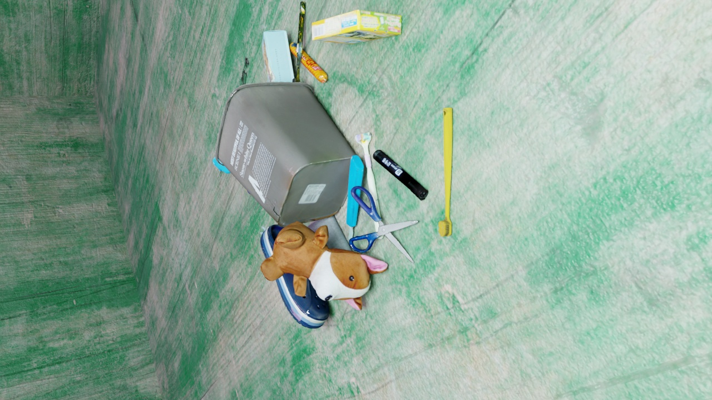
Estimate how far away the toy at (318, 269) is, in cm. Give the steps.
Endpoints: (274, 239), (368, 290)
True size ≈ 18.8 cm
Size in the image = √((368 − 274)² + (290 − 239)²) = 107 px
Focal length ≈ 510 px
Distance = focal length × true size / size in the image = 510 × 18.8 / 107 = 89.6 cm
